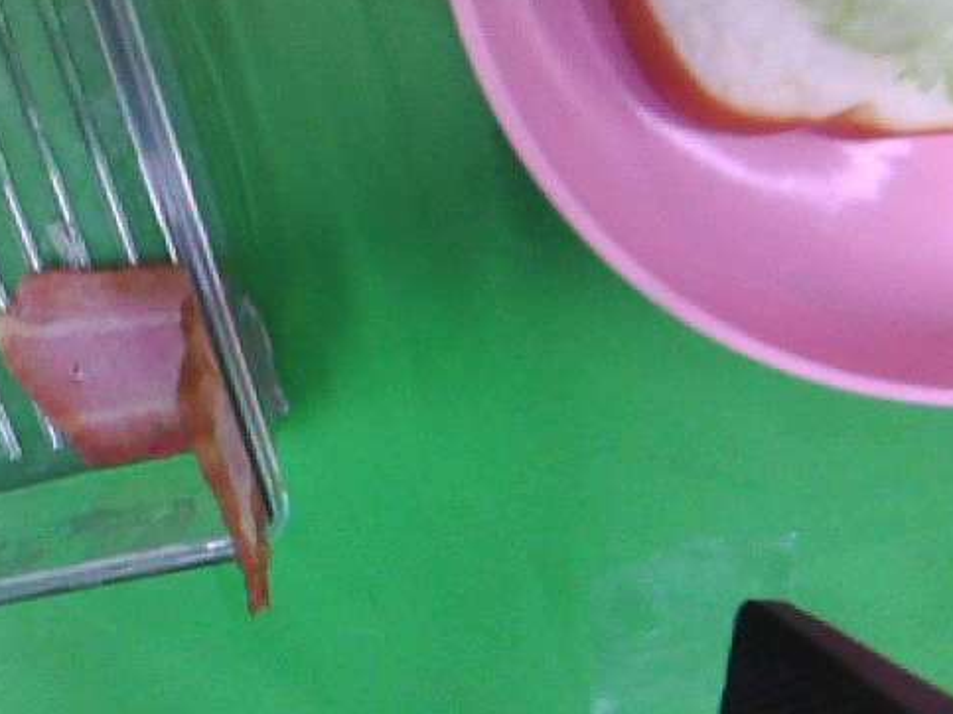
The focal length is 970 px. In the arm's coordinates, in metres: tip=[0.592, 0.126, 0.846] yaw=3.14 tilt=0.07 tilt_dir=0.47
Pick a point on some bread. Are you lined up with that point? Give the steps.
Bread: at (746, 60)
Where the gripper would land: (356, 367)
Gap right in the picture ≈ 0.069 m
Gap up in the picture ≈ 0.069 m
Picture right, in the arm's axes = (cos(yaw), sin(yaw)) = (cos(3.14), sin(3.14)) = (-1.000, 0.002)
Picture up, in the arm's axes = (-sin(yaw), cos(yaw)) = (-0.002, -1.000)
Move = gap right × picture right + gap up × picture up = 0.069 × (-1.000, 0.002) + 0.069 × (-0.002, -1.000) = (-0.069, -0.069) m
Goal = tip + move = (0.592, 0.126) + (-0.069, -0.069) = (0.523, 0.057) m
Distance to move = √((-0.069)² + (-0.069)²) = 0.098 m
Lined up (within 0.02 m)? 0.098 ≥ 0.02, so no
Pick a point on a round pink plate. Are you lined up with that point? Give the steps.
Round pink plate: at (813, 247)
Where the gripper would land: (356, 367)
Gap right in the picture ≈ 0.092 m
Gap up in the picture ≈ 0.034 m
Picture right, in the arm's axes = (cos(yaw), sin(yaw)) = (cos(3.14), sin(3.14)) = (-1.000, 0.002)
Picture up, in the arm's axes = (-sin(yaw), cos(yaw)) = (-0.002, -1.000)
Move = gap right × picture right + gap up × picture up = 0.092 × (-1.000, 0.002) + 0.034 × (-0.002, -1.000) = (-0.092, -0.034) m
Goal = tip + move = (0.592, 0.126) + (-0.092, -0.034) = (0.500, 0.092) m
Distance to move = √((-0.092)² + (-0.034)²) = 0.098 m
Lined up (within 0.02 m)? 0.098 ≥ 0.02, so no
